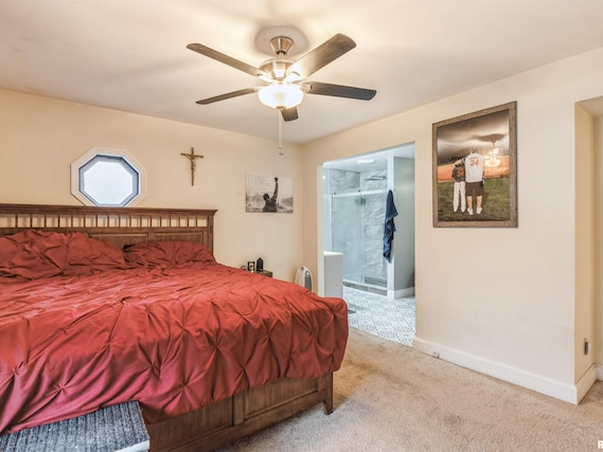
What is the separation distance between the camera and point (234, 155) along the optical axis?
413 centimetres

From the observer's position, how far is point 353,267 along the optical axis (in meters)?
6.34

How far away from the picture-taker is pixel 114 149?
3296 millimetres

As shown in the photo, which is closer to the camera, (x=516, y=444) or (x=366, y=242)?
(x=516, y=444)

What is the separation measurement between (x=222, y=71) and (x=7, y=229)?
236cm

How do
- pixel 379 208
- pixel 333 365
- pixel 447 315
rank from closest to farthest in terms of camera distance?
pixel 333 365, pixel 447 315, pixel 379 208

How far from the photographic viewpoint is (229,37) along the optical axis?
2001mm

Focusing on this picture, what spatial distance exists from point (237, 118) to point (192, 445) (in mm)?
3023

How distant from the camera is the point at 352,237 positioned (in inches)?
252

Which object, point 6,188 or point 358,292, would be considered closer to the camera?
point 6,188

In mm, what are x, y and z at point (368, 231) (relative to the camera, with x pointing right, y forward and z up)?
(1243, 6023, -100)

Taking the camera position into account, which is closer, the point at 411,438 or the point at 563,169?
the point at 411,438

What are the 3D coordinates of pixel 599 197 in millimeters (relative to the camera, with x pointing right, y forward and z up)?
(2372, 2619, 228)

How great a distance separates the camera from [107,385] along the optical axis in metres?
1.28

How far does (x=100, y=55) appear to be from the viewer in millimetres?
2211

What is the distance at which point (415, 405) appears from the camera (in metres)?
2.23

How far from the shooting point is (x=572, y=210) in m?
2.30

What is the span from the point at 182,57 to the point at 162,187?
1.72m

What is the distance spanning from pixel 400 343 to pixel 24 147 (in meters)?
4.13

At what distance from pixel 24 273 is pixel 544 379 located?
3991mm

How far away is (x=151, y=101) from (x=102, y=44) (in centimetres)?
97

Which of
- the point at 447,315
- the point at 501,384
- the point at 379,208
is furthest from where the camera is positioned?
the point at 379,208

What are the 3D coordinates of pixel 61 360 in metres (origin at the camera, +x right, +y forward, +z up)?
(-0.94, 1.23, -0.53)
